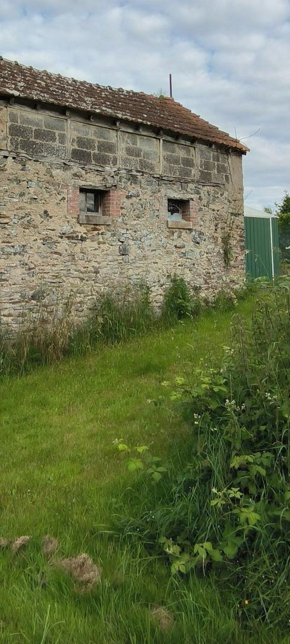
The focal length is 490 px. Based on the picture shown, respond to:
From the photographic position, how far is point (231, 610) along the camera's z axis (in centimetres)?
264

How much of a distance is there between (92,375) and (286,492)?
4974 millimetres

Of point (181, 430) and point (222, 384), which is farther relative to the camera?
point (181, 430)

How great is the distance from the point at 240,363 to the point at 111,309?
583cm

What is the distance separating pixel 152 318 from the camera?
384 inches

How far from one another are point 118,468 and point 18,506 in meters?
0.86

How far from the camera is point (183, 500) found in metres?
3.23

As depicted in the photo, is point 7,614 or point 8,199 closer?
point 7,614

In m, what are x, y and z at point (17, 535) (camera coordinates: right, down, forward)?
(-0.83, 1.36, 3.41)

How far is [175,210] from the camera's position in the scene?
35.3 ft

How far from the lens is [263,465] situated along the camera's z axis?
294 cm

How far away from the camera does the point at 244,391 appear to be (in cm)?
326

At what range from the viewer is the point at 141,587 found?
2853mm

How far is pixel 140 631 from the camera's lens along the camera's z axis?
8.46 ft

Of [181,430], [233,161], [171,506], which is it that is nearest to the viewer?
[171,506]

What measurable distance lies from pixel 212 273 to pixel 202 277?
1.26ft

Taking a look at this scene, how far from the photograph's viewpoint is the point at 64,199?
852 cm

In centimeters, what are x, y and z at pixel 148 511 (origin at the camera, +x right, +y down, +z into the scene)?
(1, 119, 338)

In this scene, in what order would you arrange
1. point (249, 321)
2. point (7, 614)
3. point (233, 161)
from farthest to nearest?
point (233, 161) > point (249, 321) > point (7, 614)

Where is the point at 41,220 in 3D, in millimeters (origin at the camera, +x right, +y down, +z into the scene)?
(-1790, -1782, 8231)

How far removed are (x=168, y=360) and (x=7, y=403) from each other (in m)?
2.34

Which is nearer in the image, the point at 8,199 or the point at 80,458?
the point at 80,458

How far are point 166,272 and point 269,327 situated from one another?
706 cm
